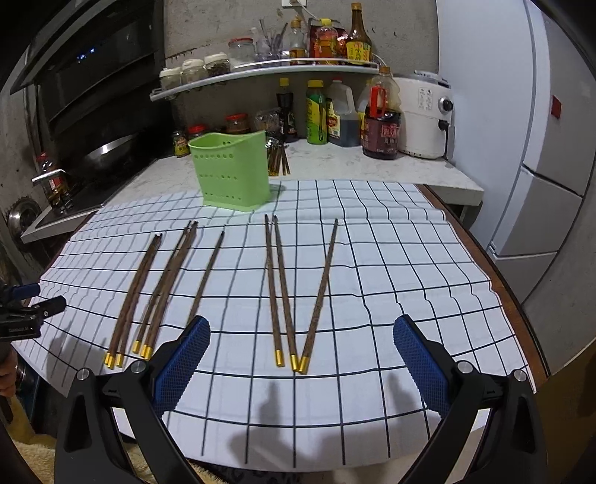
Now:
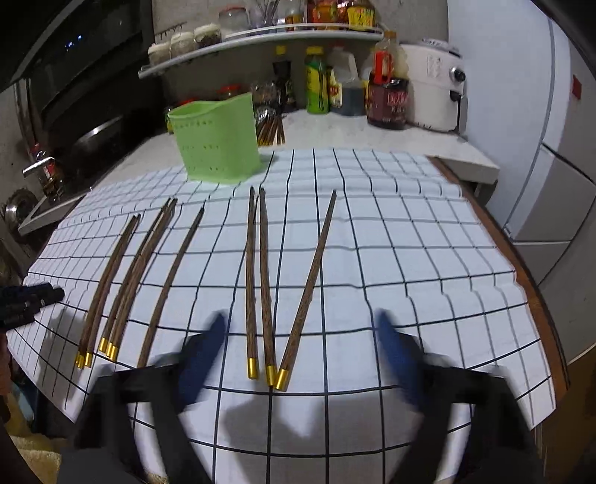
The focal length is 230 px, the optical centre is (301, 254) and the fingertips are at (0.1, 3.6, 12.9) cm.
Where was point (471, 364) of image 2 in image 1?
[451, 353]
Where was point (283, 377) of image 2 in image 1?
[305, 363]
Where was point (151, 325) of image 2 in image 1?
[186, 329]
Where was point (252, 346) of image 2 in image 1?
[278, 341]
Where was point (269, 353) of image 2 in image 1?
[292, 346]
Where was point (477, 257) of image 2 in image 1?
[456, 270]
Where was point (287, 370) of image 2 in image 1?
[307, 357]
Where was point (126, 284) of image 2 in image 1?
[157, 295]
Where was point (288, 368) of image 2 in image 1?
[308, 356]
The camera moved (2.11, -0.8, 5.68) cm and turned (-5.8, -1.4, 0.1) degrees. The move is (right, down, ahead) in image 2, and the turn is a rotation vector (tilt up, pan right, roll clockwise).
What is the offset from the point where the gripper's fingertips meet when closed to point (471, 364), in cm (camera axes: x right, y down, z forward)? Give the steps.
Same point in image 1: (451, 353)
Lens distortion: too large to triangulate
Depth by eye ≈ 13.7 cm
Right of the camera ≈ 14.4 cm
Down from the camera ≈ 9.3 cm
From the fingertips = (right, down, depth) - fingertips = (14.4, 9.3, 13.7) - (0.1, 3.6, 12.9) = (14.3, 5.7, 0.8) cm
Between the fingers? no
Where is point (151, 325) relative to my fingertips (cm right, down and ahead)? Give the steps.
Same point in image 1: (186, 329)
Lens distortion: too large to triangulate
Depth by eye ≈ 18.0 cm
Right of the camera ≈ -14.5 cm
Down from the camera ≈ 6.9 cm
From the fingertips = (right, down, depth) - fingertips = (-14.5, 6.9, 18.0) - (0.1, 3.6, 12.9) = (-14.6, 3.3, 5.1) cm
Between the fingers? no
